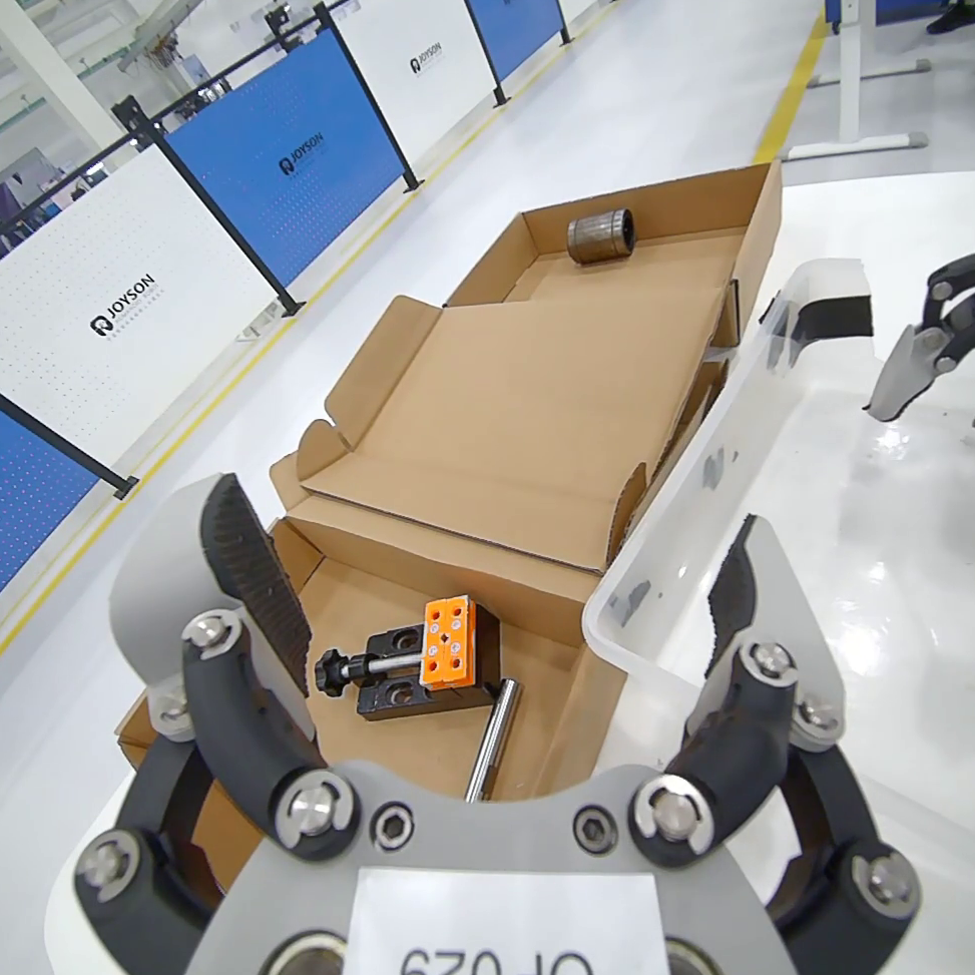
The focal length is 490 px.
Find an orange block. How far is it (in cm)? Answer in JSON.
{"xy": [451, 620], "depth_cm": 31.4}
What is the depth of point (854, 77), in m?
1.62
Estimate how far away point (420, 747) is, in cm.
32.3
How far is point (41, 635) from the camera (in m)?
1.92
